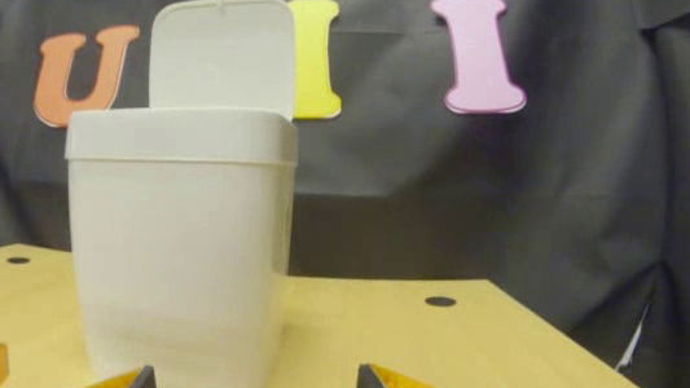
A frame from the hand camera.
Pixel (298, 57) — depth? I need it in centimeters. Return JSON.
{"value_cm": 83.4}

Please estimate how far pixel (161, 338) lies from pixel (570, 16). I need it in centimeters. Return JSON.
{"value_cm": 100.4}

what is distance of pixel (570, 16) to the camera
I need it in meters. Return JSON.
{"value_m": 0.750}

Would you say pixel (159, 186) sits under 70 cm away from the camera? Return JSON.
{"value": true}

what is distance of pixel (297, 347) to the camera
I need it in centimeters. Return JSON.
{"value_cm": 48.2}

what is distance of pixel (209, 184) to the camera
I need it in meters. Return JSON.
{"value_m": 0.306}

